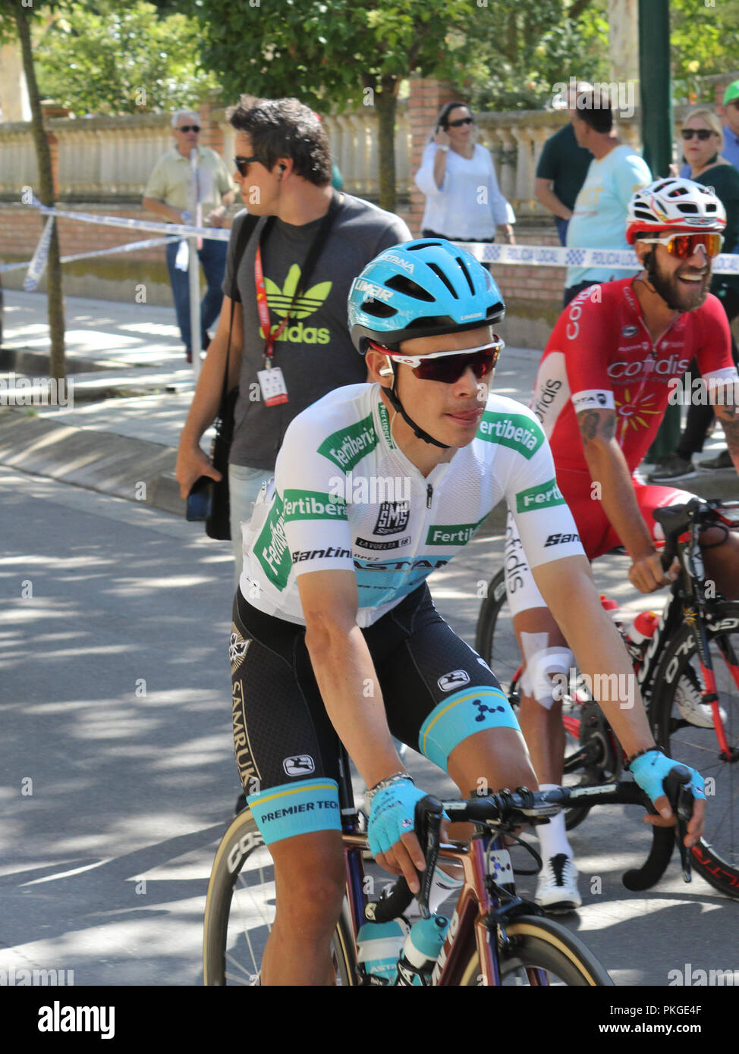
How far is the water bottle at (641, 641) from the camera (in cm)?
484.4
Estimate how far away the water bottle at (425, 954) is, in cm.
294.7
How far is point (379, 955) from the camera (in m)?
3.21
